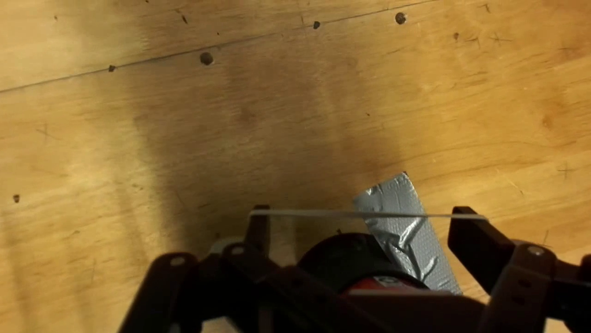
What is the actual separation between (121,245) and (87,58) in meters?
0.14

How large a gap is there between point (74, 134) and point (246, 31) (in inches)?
5.68

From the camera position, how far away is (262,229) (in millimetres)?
131

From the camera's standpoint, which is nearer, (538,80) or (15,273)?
(15,273)

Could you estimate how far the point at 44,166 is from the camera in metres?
0.24

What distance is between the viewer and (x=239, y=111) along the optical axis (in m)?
0.25

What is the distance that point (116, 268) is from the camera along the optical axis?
24.5 centimetres

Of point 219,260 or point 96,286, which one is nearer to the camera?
point 219,260

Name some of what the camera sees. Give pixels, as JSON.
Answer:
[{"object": "rubber band", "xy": [341, 214]}]

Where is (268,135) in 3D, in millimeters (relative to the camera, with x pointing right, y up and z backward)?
(-22, 24, -256)

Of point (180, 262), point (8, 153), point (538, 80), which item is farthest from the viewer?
point (538, 80)

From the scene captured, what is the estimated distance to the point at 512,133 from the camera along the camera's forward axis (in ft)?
0.90

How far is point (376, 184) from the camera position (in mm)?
264

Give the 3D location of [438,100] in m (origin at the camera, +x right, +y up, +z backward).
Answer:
(0.112, 0.053, -0.268)

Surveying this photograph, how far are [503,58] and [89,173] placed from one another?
1.080 ft

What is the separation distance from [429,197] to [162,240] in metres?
0.21

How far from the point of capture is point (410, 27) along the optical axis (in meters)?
0.27

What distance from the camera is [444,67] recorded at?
0.27 m
